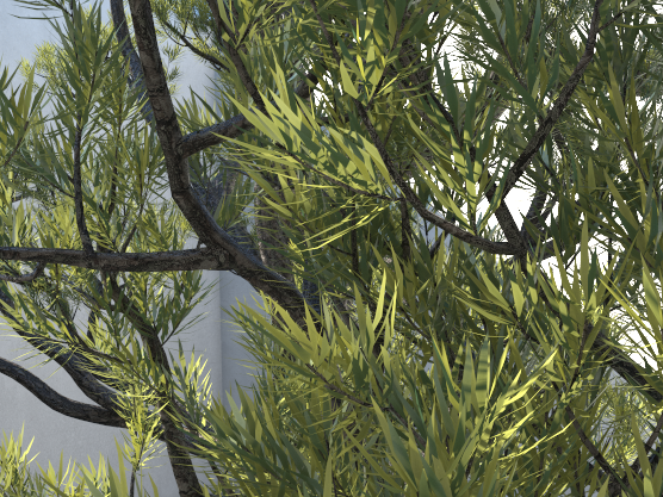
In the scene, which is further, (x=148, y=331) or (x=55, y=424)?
(x=55, y=424)

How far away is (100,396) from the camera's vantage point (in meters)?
2.02

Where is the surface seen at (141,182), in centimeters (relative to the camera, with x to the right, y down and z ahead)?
(-9, -3, 51)

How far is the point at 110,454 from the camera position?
5433 mm

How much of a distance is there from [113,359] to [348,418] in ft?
1.09

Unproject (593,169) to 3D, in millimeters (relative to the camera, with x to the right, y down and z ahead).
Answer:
(87, -26, 347)

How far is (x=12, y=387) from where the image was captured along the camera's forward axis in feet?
16.2

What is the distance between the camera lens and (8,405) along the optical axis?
4920 millimetres

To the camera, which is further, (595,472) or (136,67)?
(136,67)

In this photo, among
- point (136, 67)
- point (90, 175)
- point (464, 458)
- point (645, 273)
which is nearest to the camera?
point (464, 458)

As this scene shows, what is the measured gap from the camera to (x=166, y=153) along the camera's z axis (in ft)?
1.49

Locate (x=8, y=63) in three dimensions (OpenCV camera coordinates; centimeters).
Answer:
(-148, -85, 500)

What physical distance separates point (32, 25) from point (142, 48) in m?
4.99

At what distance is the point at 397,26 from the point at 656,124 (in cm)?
9

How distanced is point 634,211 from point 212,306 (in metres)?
5.84

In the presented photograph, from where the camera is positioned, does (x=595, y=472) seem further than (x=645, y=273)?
Yes

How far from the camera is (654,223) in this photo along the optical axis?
29 centimetres

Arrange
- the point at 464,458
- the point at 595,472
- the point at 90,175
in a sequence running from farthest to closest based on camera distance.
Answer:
the point at 90,175
the point at 595,472
the point at 464,458

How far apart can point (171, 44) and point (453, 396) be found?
5.88m

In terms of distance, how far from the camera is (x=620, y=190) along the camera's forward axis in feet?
1.15

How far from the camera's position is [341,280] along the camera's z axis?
1.27ft

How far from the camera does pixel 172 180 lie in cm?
46

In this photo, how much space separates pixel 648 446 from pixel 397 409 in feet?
0.23
